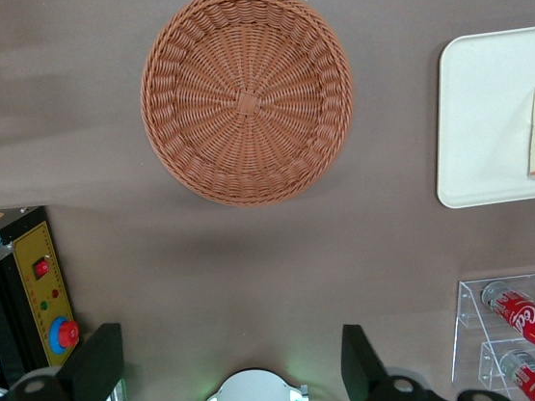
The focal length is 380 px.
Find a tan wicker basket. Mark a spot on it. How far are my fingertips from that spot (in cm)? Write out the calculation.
Where the fingertips would meet: pixel (235, 330), depth ≈ 16.3 cm
Tan wicker basket: pixel (246, 93), depth ≈ 55.2 cm
Ahead = object depth − fingertip depth = 55.2 − 16.3 = 38.9 cm
Right of the fingertips ≈ -1.2 cm
Down from the fingertips ≈ -22.4 cm
Straight-line distance = √(ahead² + right² + down²) = √(38.9² + (-1.2)² + (-22.4)²) = 44.9 cm
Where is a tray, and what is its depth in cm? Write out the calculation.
Position in the image: (490, 70)
Opposite edges: (502, 32), (502, 201)
Size in the image = 201 − 32 = 169 px
True size ≈ 26.4 cm
Depth = focal length × true size ÷ size in the image = 380 × 26.4 ÷ 169 = 59.4 cm
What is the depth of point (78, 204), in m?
0.607
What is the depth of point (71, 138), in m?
0.575
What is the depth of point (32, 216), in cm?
56.7
